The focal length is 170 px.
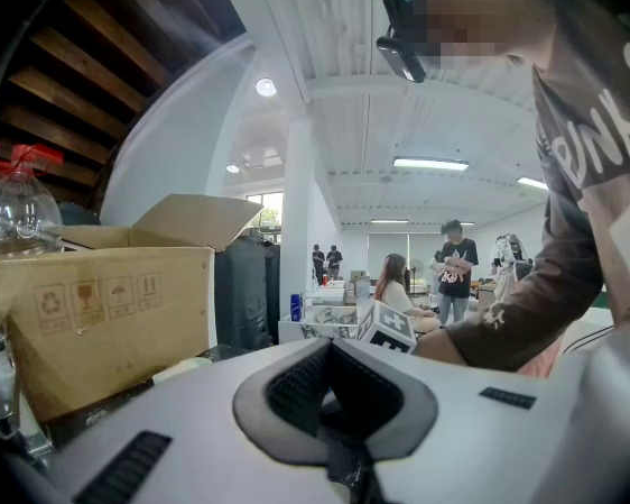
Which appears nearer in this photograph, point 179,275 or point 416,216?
point 179,275

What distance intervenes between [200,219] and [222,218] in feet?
0.290

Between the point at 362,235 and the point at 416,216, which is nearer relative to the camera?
the point at 416,216

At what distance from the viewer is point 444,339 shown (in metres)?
0.198

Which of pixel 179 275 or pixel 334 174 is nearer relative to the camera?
pixel 179 275

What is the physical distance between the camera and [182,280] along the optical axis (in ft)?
1.066

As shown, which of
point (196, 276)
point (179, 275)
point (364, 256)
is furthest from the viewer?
point (364, 256)

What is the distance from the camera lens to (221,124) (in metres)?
0.699

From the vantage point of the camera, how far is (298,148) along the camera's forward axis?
155.1 centimetres

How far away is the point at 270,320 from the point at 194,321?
3.792 ft

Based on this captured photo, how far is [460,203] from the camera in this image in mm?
3584

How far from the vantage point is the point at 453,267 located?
161.6 cm

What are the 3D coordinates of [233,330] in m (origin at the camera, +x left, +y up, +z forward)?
(0.483, -0.457, 0.897)

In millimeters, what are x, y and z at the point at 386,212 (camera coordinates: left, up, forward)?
(-1832, 1030, 4105)

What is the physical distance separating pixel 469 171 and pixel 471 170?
57 millimetres

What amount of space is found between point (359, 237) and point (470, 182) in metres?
3.078

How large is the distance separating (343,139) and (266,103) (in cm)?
139.1

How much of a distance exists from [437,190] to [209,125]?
4.189m

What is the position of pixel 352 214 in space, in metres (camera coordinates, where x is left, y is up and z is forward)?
(-0.969, 0.969, 4.276)

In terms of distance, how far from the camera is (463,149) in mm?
1860

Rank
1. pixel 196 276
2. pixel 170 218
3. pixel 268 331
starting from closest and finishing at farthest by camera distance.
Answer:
pixel 196 276 < pixel 170 218 < pixel 268 331

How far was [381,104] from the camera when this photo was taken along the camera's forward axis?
1500 millimetres

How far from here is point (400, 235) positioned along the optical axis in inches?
175.33
